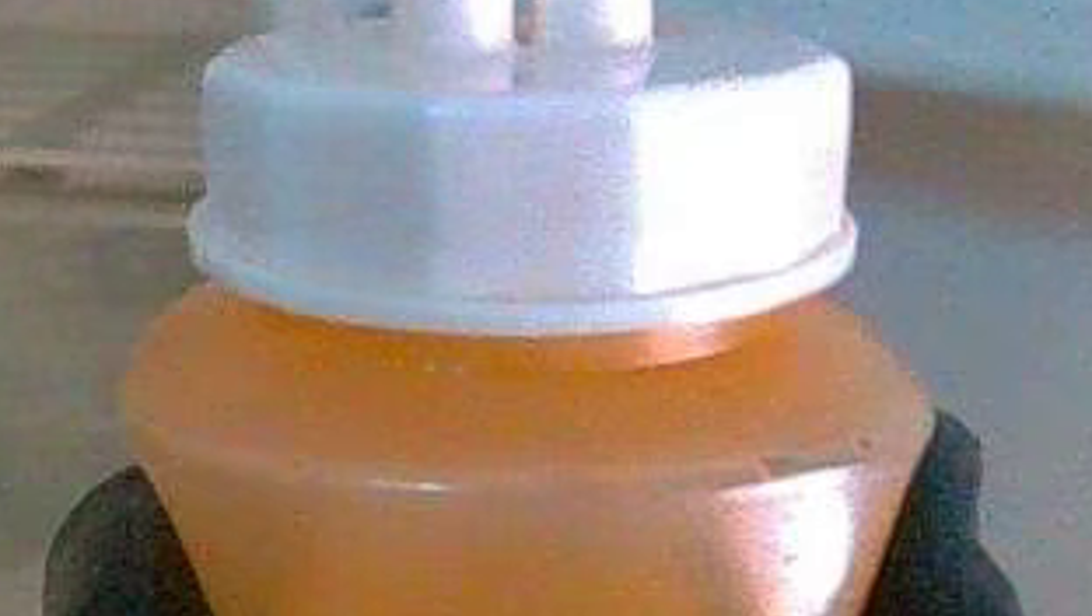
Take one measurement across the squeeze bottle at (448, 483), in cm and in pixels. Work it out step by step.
Actual size ~ 3.7 cm
Edge pixels: (155, 483), (904, 483)
Size in the image = 904 - 155 = 749 px
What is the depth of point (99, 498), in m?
0.081
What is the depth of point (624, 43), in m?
0.069
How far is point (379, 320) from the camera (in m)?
0.065
